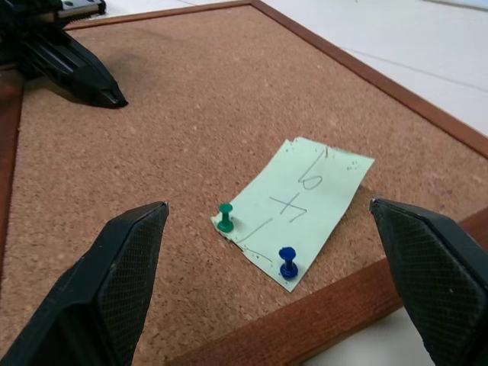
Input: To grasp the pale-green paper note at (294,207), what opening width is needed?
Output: Around 5.0 cm
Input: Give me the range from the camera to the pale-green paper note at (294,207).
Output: Around 15.1 cm
